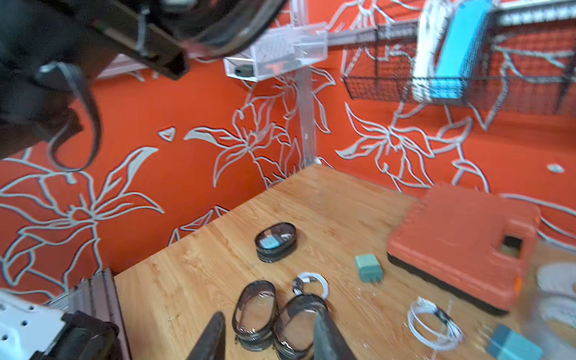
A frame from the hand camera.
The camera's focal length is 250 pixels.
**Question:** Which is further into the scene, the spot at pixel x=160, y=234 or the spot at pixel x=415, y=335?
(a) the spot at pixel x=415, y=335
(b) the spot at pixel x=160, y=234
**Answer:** (b)

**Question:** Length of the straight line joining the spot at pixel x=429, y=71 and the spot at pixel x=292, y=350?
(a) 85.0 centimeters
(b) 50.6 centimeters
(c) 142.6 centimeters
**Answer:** (b)

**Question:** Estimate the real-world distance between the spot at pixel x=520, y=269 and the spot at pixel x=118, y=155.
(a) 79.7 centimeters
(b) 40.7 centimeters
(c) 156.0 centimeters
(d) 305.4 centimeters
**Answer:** (a)

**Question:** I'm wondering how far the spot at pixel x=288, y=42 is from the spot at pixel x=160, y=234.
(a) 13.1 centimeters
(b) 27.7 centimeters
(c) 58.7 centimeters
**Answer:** (c)

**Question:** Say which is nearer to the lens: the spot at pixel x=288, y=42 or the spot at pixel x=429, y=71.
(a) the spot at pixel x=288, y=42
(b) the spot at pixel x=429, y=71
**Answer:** (b)

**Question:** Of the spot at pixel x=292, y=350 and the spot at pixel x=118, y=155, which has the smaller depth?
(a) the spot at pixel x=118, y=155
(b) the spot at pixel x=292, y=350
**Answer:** (b)

